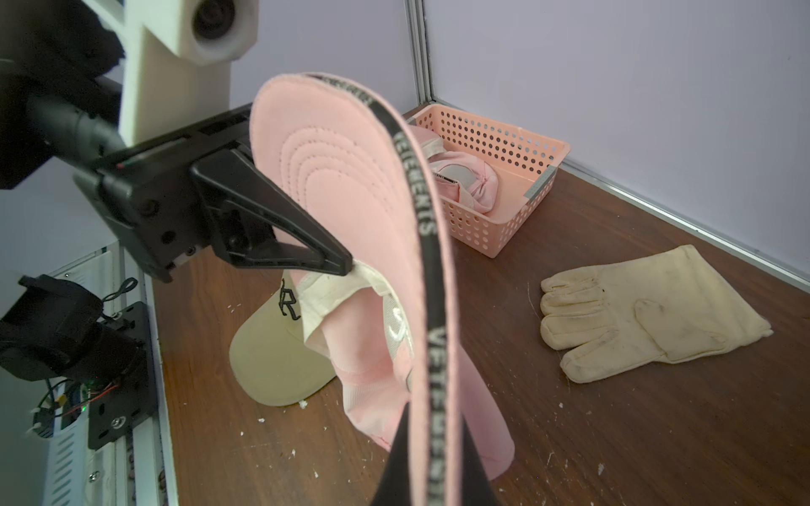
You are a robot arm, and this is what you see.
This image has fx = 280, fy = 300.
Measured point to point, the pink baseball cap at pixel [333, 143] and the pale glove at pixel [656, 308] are 424 mm apart.
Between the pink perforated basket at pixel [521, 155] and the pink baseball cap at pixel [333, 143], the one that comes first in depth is the pink baseball cap.
